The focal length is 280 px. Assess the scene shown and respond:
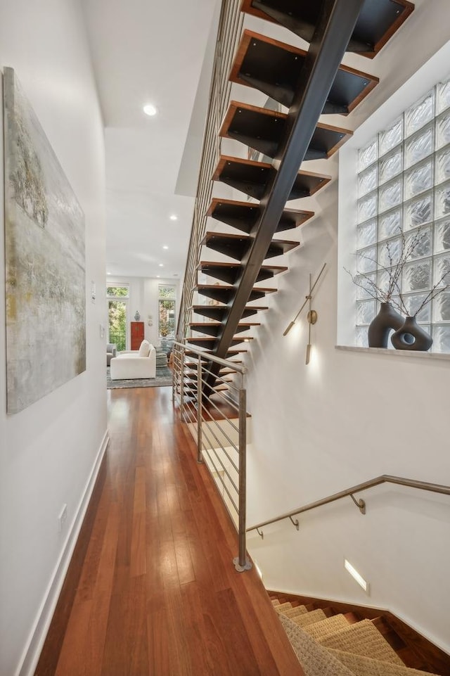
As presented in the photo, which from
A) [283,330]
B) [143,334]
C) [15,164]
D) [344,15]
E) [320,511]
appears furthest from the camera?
[143,334]

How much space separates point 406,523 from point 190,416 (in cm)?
271

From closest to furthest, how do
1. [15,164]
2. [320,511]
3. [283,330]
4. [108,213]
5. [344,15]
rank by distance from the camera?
[15,164] < [344,15] < [320,511] < [283,330] < [108,213]

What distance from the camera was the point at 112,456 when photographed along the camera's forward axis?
9.07 ft

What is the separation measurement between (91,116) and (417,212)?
8.64ft

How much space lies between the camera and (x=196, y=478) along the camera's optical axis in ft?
7.63

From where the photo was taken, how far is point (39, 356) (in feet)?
3.56

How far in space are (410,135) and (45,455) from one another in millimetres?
2670

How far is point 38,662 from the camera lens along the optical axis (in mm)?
1041

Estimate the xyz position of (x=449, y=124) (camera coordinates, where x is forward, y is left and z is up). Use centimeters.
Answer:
(150, -122, 116)

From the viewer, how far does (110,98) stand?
9.29 feet

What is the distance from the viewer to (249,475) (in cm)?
405

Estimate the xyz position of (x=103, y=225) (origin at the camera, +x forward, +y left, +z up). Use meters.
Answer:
(2.94, 1.29, 1.19)

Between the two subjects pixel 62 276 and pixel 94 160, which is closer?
pixel 62 276

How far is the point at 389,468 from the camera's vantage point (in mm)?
1732

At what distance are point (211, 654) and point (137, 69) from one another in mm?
4058

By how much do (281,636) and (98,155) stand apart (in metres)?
3.68

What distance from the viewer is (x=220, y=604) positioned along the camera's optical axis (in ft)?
4.15

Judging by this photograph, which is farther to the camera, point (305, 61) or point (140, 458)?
point (140, 458)

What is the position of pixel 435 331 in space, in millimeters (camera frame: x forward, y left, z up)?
(1612, -1223, 37)

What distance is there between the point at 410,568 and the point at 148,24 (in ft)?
13.8

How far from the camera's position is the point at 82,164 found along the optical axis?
6.54ft

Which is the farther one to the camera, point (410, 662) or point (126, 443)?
point (126, 443)
